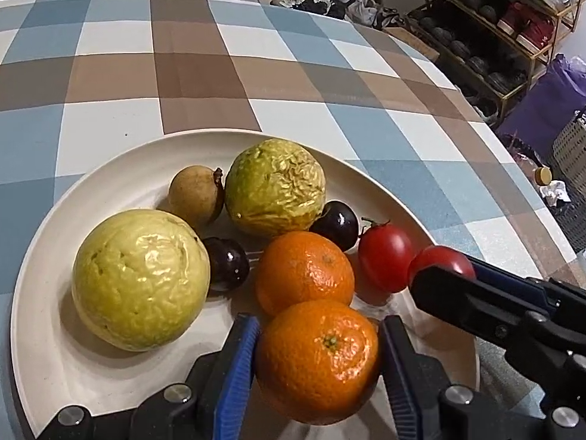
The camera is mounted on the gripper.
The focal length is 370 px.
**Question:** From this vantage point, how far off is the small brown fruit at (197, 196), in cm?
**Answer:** 15.4 centimetres

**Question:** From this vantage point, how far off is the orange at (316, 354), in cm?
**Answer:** 10.1 centimetres

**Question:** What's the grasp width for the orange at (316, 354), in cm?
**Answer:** 3.7 centimetres

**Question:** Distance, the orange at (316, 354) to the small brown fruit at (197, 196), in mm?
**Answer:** 89 millimetres

